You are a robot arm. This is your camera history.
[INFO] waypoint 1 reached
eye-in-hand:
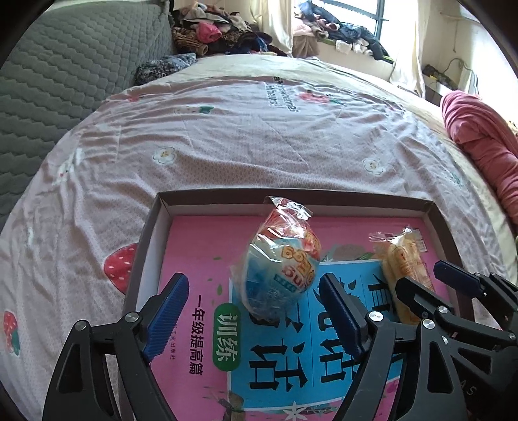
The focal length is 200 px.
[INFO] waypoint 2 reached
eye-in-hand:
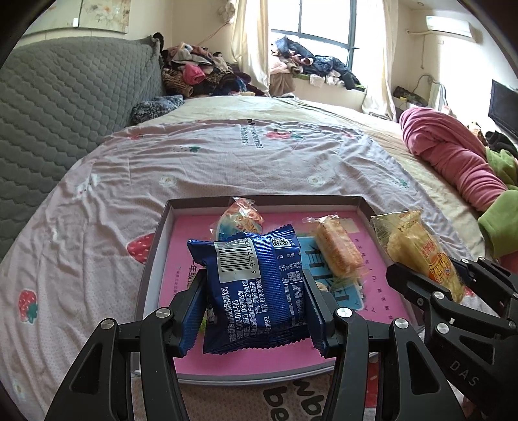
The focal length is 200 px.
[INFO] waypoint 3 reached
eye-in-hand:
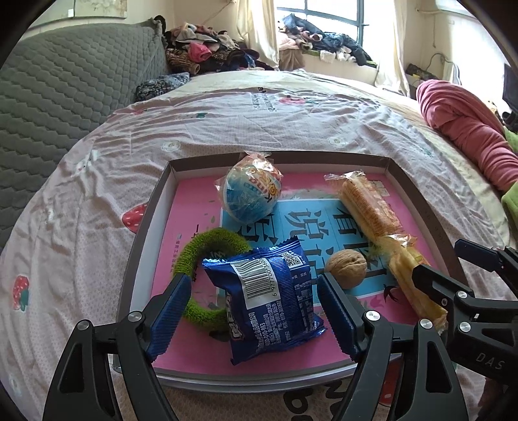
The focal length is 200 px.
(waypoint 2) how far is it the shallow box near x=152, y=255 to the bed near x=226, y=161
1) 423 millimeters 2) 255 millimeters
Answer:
2)
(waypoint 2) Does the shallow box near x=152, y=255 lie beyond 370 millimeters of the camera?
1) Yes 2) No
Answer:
2)
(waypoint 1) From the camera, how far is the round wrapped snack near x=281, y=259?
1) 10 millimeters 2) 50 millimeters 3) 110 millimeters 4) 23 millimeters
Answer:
3)
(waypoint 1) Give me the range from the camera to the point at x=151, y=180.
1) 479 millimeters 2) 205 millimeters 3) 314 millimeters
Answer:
2)
